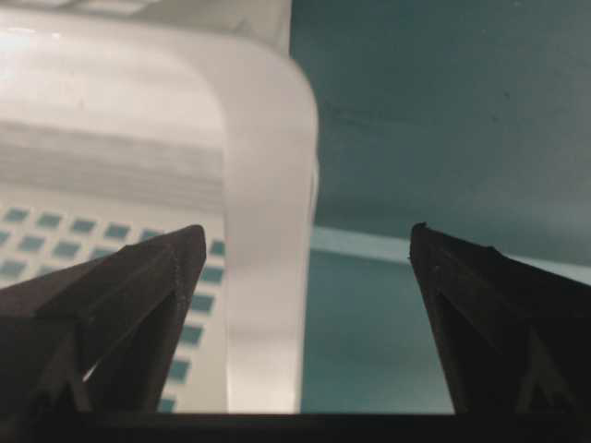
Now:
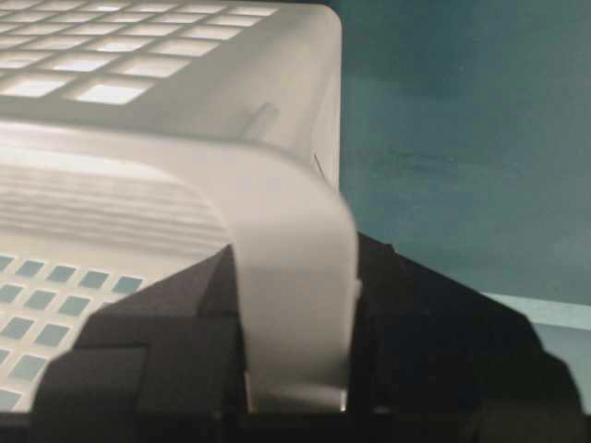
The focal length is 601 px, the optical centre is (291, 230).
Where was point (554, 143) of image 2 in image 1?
[465, 108]
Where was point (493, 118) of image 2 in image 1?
[417, 84]
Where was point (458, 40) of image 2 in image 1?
[391, 14]
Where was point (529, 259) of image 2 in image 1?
[441, 211]
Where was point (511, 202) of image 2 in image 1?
[428, 159]
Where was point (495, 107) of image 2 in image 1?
[419, 75]
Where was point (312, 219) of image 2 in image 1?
[293, 110]
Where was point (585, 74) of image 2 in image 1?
[492, 50]
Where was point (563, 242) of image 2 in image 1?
[469, 196]
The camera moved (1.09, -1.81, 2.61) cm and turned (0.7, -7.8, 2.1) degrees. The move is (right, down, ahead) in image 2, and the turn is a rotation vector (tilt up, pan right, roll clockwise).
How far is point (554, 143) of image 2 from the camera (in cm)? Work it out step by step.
In image 1: (465, 108)
Lens distortion: small
Without the rotation = (465, 108) rotated by (-0.7, 7.8, -2.1) degrees = (553, 102)
Shift in y = 102 − 143 = -41 px
Pixels from centre = 102 − 230 = -128 px
Depth = (focal length × move down − pixels from centre × move ahead) ÷ shift = (601 × (-1.81) − (-128) × 2.61) ÷ (-41) = (-1087.81 − (-334.08)) ÷ (-41) = -753.73 ÷ (-41) = 18.4 cm
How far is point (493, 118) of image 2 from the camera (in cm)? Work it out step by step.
In image 1: (417, 84)
Lens distortion: small
Without the rotation = (417, 84) rotated by (-0.7, 7.8, -2.1) degrees = (499, 80)
Shift in y = 80 − 118 = -38 px
Pixels from centre = 80 − 230 = -150 px
Depth = (focal length × move down − pixels from centre × move ahead) ÷ shift = (601 × (-1.81) − (-150) × 2.61) ÷ (-38) = (-1087.81 − (-391.5)) ÷ (-38) = -696.31 ÷ (-38) = 18.3 cm
